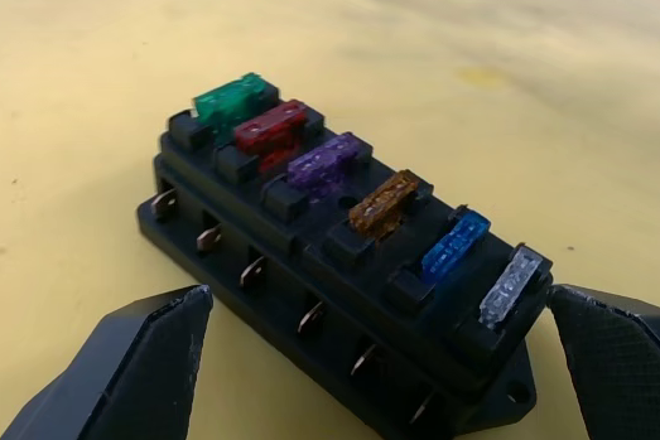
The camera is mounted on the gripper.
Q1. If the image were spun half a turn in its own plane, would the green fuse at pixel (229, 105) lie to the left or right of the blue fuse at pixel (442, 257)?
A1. Right.

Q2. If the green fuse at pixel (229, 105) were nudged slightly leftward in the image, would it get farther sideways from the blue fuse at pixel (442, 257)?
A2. Yes.

